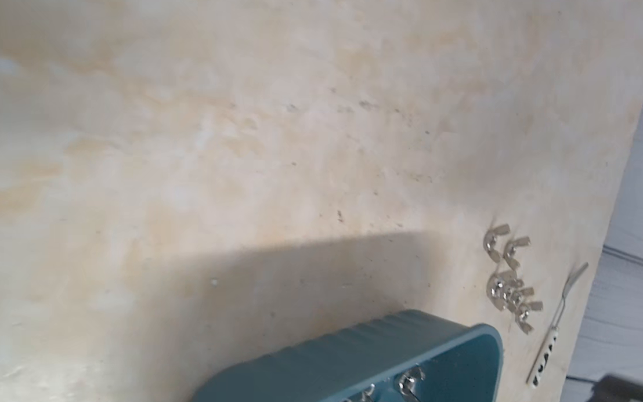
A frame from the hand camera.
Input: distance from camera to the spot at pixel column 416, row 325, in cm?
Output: I'd estimate 26.6 cm.
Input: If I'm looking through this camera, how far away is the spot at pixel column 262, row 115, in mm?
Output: The spot at pixel column 262, row 115 sits about 196 mm away.
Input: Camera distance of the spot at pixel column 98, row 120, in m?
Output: Approximately 0.146 m.
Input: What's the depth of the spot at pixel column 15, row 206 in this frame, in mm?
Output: Around 131 mm.
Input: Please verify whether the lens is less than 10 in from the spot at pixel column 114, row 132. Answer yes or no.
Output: Yes.
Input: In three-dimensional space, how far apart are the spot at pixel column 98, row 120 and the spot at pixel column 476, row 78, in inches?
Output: I'd say 10.8 in.
